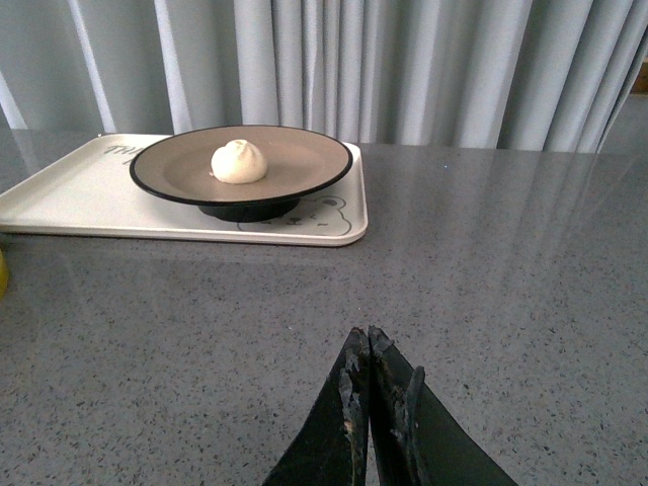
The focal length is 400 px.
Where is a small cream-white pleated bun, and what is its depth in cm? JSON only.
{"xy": [239, 160], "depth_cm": 41.8}
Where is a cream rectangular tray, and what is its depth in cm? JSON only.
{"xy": [70, 197], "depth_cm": 45.6}
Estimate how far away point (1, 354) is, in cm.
26.1
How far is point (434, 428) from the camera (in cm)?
6.6
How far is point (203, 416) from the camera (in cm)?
22.6
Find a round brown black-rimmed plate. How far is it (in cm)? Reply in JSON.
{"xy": [304, 163], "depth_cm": 47.5}
